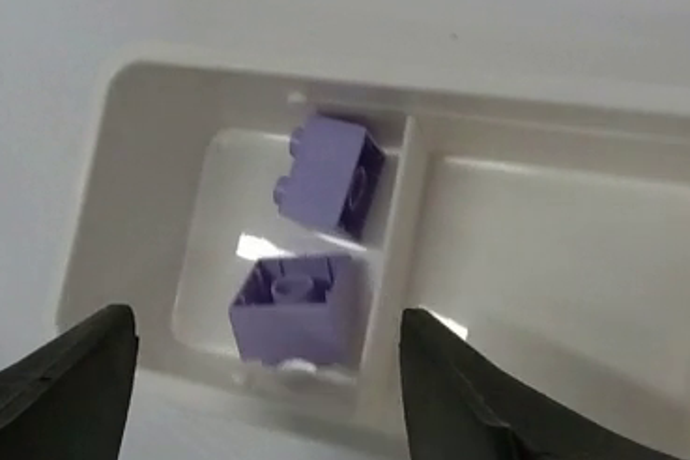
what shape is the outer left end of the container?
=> Squared off with rounded corners
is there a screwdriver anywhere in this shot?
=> No, there's no screwdriver in view.
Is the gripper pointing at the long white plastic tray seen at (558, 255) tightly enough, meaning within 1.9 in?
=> No.
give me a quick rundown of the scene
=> Two purple toy bricks sit in the left compartment of a white divided tray, and the visible part of the compartment to the right is empty. The tray is on a pale surface, with two dark gripper fingers coming in from the bottom of the frame.
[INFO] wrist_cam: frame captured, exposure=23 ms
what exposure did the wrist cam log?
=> 23 ms
